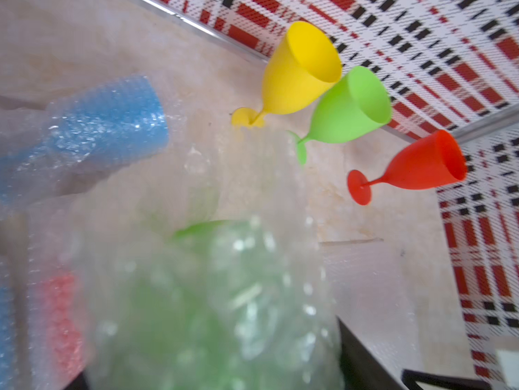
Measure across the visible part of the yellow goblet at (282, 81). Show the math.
Actual span ≈ 7.1 cm
Edge pixels: (265, 70), (312, 101)
Apparent span = √((312 - 265)² + (101 - 70)²) = 56 px
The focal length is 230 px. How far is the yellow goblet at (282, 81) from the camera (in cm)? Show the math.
Depth = focal length · actual span / apparent span = 230 · 7.1 / 56 = 29.2 cm
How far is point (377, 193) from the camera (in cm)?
53.9
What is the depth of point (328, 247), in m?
0.430
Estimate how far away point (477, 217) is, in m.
0.626
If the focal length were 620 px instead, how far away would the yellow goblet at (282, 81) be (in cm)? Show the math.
Depth = focal length · actual span / apparent span = 620 · 7.1 / 56 = 78.6 cm
